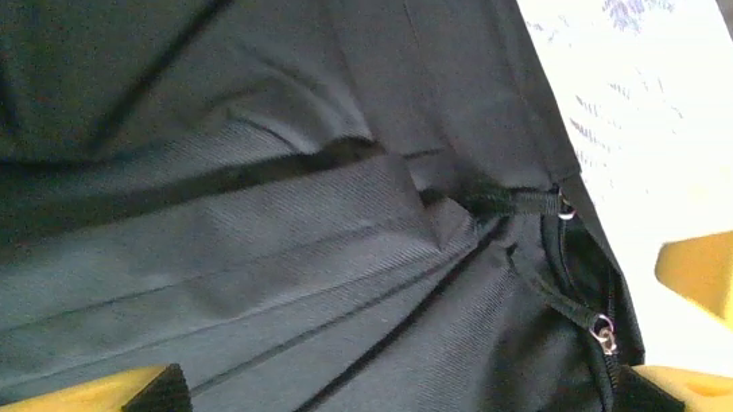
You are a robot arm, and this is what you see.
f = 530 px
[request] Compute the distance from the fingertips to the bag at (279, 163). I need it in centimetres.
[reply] 11.7 centimetres.
